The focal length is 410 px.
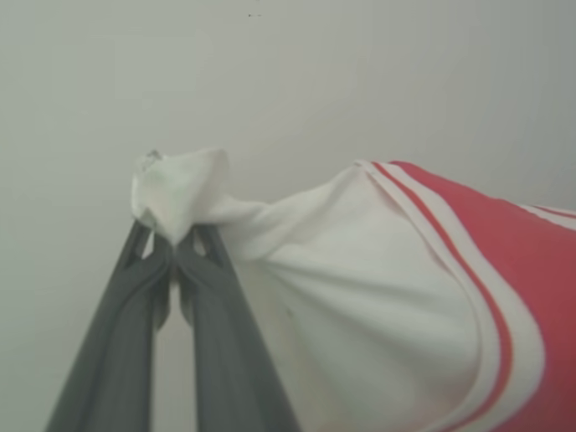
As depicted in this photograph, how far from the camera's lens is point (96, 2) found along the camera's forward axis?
317 mm

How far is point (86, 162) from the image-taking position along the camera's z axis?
360 mm

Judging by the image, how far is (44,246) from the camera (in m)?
0.369

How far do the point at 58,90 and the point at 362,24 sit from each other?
12.24 inches

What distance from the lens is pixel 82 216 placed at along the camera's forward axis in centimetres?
37.6

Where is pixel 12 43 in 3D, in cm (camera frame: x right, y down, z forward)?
(-23.6, -14.9, 29.9)

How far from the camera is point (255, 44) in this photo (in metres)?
0.387

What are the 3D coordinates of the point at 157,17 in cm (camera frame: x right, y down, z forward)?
(-11.6, -18.1, 34.1)

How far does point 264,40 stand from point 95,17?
16.1 cm

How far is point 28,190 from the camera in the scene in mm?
341

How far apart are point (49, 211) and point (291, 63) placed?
28.2cm

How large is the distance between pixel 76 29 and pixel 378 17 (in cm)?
30.3

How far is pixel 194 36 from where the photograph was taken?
1.179 ft

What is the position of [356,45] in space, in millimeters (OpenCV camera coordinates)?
(71, -178, 436)

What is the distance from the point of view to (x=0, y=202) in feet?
1.091

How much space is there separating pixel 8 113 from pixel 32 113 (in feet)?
0.067

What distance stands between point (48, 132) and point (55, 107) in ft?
0.081

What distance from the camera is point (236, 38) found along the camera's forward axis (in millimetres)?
376
